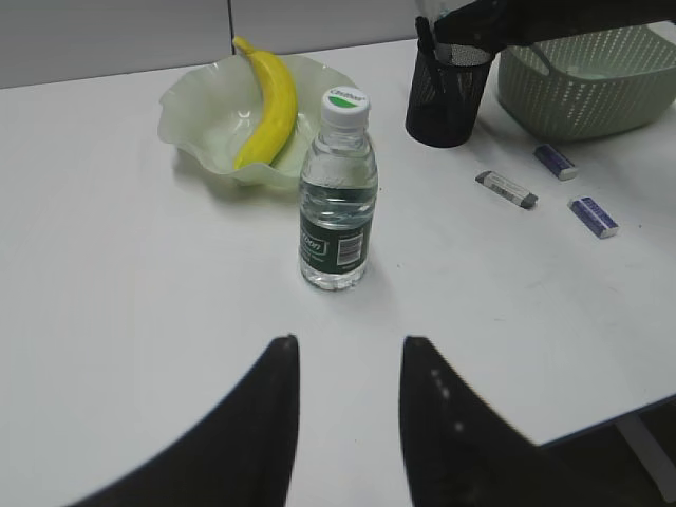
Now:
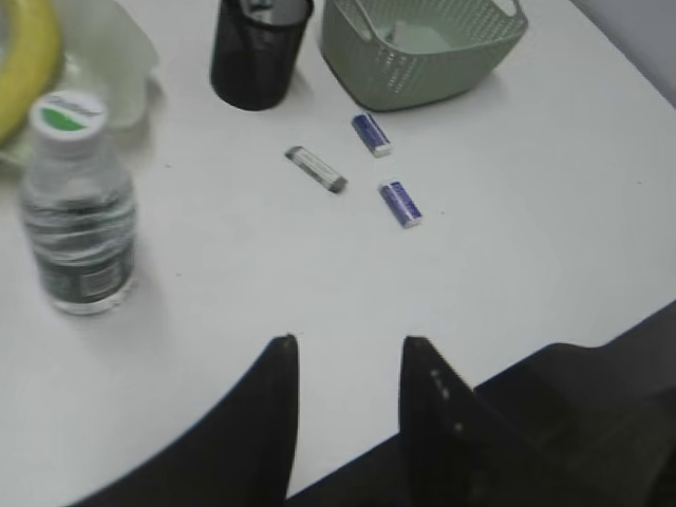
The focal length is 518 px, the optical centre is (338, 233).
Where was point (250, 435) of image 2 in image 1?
on the gripper
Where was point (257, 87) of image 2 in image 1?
[447, 126]
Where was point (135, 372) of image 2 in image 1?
[368, 338]
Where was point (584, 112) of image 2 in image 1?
out of view
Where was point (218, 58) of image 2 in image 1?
[415, 106]
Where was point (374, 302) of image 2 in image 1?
[579, 299]
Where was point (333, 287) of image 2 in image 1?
[535, 284]
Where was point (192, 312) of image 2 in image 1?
[409, 296]
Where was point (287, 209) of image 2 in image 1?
[483, 220]
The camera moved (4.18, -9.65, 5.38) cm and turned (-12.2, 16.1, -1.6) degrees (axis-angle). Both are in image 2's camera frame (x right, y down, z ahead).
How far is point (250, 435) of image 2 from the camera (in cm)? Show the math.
In image 1: it moves with the camera, so can't triangulate
Depth by eye ≈ 7.8 cm
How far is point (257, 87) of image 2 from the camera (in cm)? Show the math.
In image 1: (447, 126)
Lens distortion: small
Without the rotation = (447, 126) rotated by (12.2, -16.1, 1.6) degrees = (306, 8)
Disparity in y = 8 − 87 = -79 px
Pixels from centre = 8 − 233 = -225 px
Depth = (focal length × move down − pixels from centre × move ahead) ÷ disparity = (518 × (-9.65) − (-225) × 5.38) ÷ (-79) = (-4998.7 − (-1210.5)) ÷ (-79) = -3788.2 ÷ (-79) = 48.0 cm
